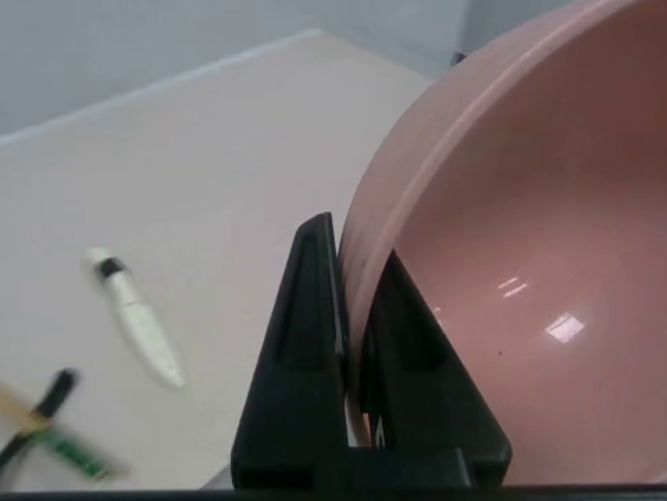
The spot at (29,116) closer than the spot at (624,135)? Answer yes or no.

No.

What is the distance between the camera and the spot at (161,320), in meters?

0.429 m.

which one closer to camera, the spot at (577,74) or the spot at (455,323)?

The spot at (577,74).

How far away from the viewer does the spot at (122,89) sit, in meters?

0.721 m.

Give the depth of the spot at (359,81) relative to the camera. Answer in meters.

0.835 m.

